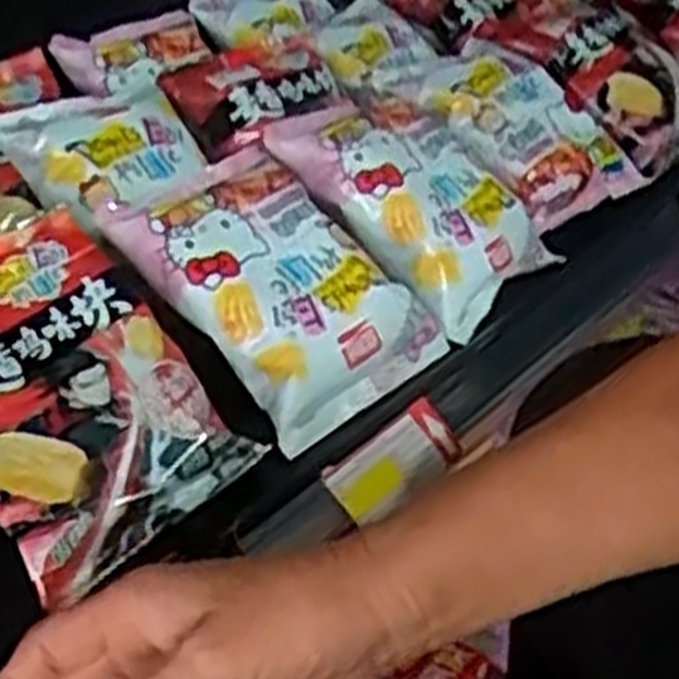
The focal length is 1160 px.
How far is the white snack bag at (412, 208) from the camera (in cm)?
73.1
